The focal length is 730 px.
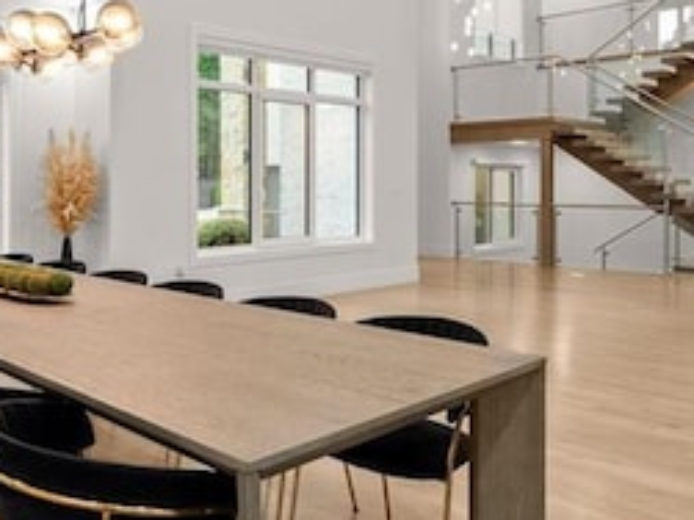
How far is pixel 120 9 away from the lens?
10.1ft

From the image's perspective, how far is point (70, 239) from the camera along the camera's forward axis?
6.39 metres

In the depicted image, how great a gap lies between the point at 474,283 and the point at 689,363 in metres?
3.99

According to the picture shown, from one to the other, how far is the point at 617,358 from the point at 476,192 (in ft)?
23.6

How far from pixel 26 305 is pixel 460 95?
10.0 metres

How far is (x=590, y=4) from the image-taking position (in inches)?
552

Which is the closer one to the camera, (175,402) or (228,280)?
(175,402)

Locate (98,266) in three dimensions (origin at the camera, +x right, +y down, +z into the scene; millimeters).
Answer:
(-2391, 59, 6678)

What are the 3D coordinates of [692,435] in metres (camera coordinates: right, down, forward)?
(1.69, 0.86, 4.27)

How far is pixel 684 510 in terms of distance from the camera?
10.9ft

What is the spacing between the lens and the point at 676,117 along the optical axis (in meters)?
11.3

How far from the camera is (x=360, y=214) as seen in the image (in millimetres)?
9466

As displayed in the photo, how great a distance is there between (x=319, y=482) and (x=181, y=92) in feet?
15.4

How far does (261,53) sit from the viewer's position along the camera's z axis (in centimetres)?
789

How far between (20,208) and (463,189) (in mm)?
7894

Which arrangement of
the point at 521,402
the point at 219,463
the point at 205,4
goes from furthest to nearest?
the point at 205,4 > the point at 521,402 > the point at 219,463

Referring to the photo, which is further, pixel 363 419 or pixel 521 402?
pixel 521 402

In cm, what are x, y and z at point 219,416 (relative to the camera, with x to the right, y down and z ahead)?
(-29, 34, 163)

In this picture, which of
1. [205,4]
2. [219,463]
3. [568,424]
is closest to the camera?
[219,463]

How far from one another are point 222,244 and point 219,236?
95 mm

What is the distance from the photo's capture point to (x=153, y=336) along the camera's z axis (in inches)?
95.9

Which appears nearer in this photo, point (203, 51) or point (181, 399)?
point (181, 399)

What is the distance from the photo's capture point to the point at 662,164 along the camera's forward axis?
1134 centimetres
